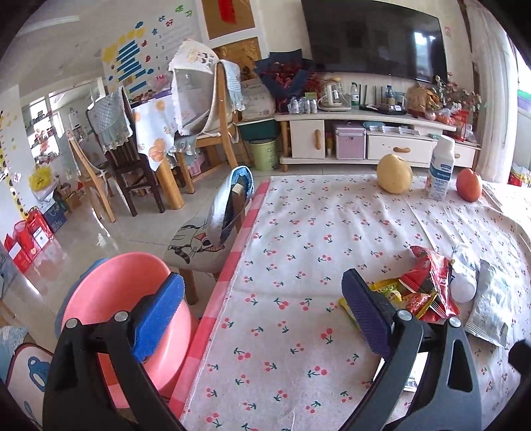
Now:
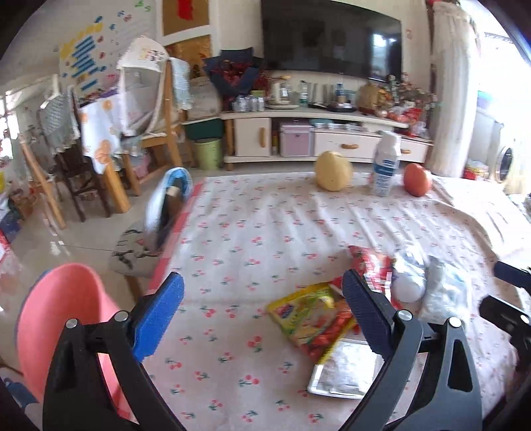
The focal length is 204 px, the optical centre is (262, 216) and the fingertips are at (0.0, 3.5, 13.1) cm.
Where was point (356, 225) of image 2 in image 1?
[417, 227]
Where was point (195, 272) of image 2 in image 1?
[269, 265]
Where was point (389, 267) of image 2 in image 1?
[447, 267]
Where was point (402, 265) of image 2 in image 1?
[458, 266]
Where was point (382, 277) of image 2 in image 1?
[441, 277]
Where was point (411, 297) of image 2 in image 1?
[465, 297]
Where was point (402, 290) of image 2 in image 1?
[457, 290]
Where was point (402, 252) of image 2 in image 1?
[458, 254]
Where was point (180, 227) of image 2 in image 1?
[251, 223]
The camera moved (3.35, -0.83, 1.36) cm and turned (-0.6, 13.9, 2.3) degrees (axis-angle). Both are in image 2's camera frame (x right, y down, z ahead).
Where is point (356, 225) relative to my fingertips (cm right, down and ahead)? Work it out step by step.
Match in image 1: (417, 227)
Lens distortion: too large to triangulate
Estimated depth ≈ 31.1 cm
Right of the camera ≈ 15.7 cm
Down from the camera ≈ 1.6 cm
From the fingertips = (right, down, depth) − fingertips = (15.7, 1.6, 31.1) − (0.0, 3.5, 13.1) = (15.7, -1.9, 18.0) cm
Is that point where the fingertips would close? no
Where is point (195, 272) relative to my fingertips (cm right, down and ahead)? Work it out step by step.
Match in image 1: (269, 265)
Lens distortion: too large to triangulate
Estimated depth ≈ 25.2 cm
Right of the camera ≈ -8.7 cm
Down from the camera ≈ 7.3 cm
From the fingertips = (right, down, depth) − fingertips = (-8.7, 7.3, 25.2) − (0.0, 3.5, 13.1) = (-8.7, 3.8, 12.1) cm
Is that point where the fingertips would close? no
